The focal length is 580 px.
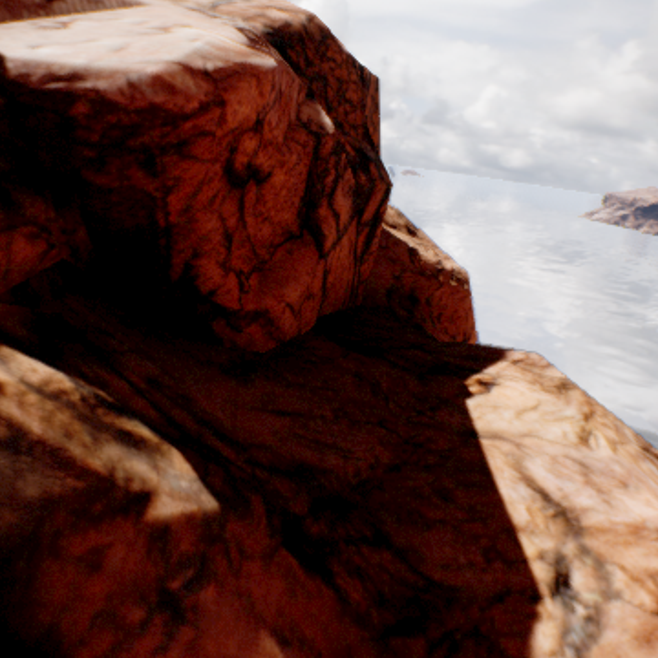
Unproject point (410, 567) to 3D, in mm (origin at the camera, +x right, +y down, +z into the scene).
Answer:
(1061, 3213, 8556)

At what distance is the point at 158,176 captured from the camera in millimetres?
8830

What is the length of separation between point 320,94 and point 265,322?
22.4ft

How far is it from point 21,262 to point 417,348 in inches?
350

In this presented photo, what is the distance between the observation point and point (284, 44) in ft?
47.4

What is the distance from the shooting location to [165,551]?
635cm

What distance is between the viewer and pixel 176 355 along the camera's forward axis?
400 inches

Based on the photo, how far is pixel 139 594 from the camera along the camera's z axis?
608 cm

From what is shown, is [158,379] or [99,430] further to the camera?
[158,379]

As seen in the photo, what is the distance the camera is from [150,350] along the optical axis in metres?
9.70

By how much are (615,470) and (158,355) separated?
7.77 metres

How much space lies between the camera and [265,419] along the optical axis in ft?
31.2

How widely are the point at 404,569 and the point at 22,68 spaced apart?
9.36m

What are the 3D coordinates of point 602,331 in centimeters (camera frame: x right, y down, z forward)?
(3526, -18, 8048)

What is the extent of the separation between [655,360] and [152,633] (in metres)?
76.2

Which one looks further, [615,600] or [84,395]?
[615,600]

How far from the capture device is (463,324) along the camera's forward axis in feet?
77.9

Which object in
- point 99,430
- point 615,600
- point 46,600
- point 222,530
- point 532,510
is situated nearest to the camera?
point 46,600

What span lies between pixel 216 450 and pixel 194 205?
4.19m

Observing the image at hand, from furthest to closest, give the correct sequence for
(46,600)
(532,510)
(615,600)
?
(532,510) > (615,600) > (46,600)

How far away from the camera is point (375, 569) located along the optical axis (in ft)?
27.0

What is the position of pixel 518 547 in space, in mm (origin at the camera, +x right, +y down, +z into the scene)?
(2636, 3045, 8998)

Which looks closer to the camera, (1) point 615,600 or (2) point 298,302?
(1) point 615,600
